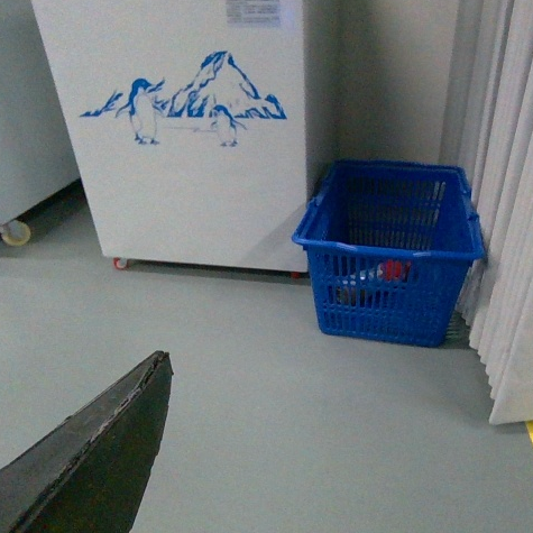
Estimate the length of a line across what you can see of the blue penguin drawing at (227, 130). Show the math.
Actual size ~ 7.1 cm
Edge pixels: (211, 112), (237, 140)
Size in the image = sqrt((237 - 211)**2 + (140 - 112)**2) = 38 px
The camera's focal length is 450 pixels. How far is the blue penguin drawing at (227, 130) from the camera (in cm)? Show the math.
Distance from the camera = focal length * actual size / size in the image = 450 * 7.1 / 38 = 84.1 cm
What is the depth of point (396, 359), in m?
0.866
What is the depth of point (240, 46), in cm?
79.2
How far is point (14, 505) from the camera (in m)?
0.060
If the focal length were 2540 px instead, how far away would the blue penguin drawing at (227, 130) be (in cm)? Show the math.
Distance from the camera = focal length * actual size / size in the image = 2540 * 7.1 / 38 = 474.6 cm
